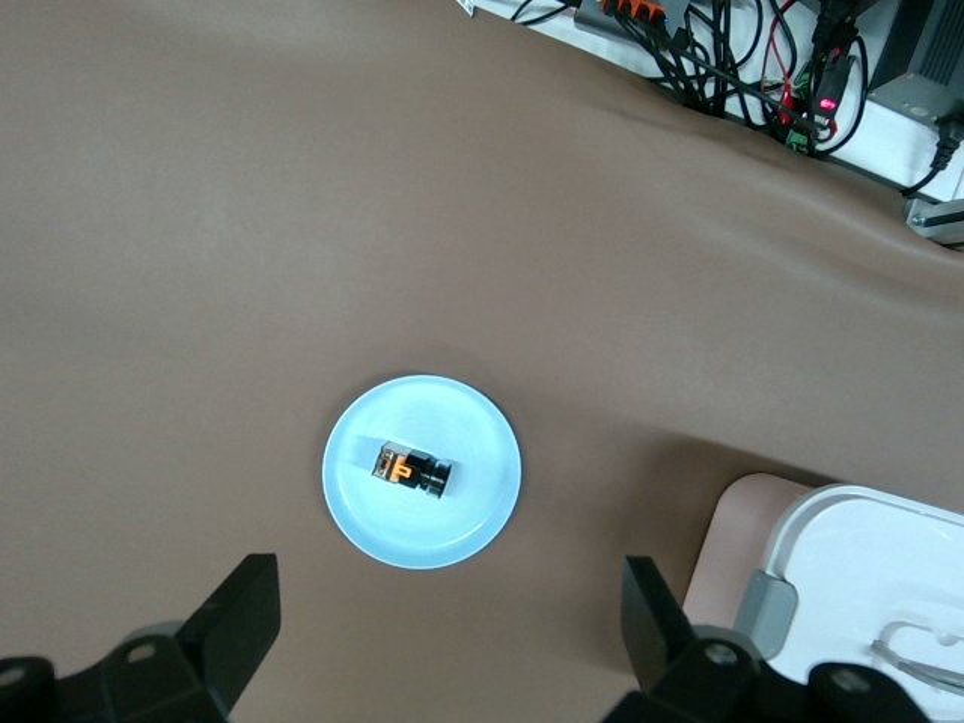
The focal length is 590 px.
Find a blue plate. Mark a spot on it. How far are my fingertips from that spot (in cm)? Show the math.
Where the fingertips would meet: at (450, 588), depth ≈ 16.4 cm
Blue plate: at (466, 518), depth ≈ 57.0 cm
Forward = object depth − fingertip depth = 57.0 − 16.4 = 40.6 cm
Right of the fingertips ≈ -1.0 cm
Down from the fingertips ≈ 8.5 cm
Straight-line distance = √(forward² + right² + down²) = √(40.6² + (-1.0)² + 8.5²) = 41.5 cm
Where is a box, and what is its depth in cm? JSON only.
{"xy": [857, 559], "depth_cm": 45.1}
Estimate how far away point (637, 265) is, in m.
0.575
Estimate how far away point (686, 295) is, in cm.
58.2
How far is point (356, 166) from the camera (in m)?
0.541
